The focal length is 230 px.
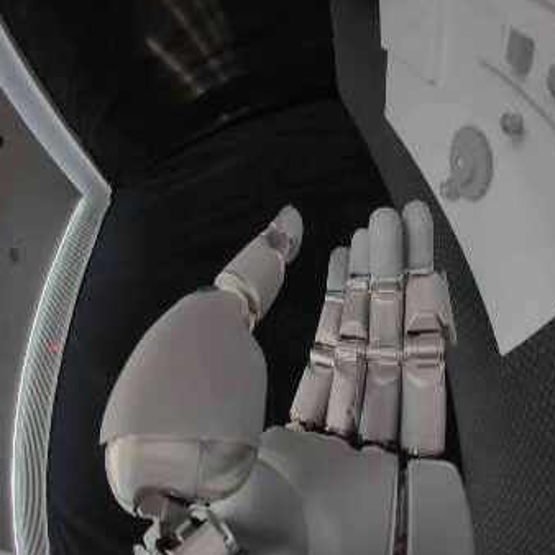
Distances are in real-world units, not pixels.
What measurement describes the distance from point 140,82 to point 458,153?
1136 mm

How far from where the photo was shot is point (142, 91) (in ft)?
2.512

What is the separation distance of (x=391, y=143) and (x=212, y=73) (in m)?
0.784

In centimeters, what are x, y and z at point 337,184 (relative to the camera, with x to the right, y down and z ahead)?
(17.6, -22.1, 63.9)

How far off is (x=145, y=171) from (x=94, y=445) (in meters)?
1.177

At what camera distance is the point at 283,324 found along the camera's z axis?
1.889 feet

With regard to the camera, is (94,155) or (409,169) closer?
(409,169)

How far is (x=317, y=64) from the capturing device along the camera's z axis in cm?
70.2

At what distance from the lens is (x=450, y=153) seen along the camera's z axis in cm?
16.1

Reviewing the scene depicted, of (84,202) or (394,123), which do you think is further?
(84,202)

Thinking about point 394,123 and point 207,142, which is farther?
point 207,142

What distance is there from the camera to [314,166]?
694mm

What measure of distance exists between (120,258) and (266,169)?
785mm

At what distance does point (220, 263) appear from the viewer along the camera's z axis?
2.282 feet

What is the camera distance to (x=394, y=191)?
32.4 centimetres

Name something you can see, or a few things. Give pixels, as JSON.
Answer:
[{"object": "bright light strip", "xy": [64, 250]}]

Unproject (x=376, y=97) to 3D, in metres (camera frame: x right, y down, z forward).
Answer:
(0.154, -0.230, 0.298)

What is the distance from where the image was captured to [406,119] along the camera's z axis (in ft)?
0.789
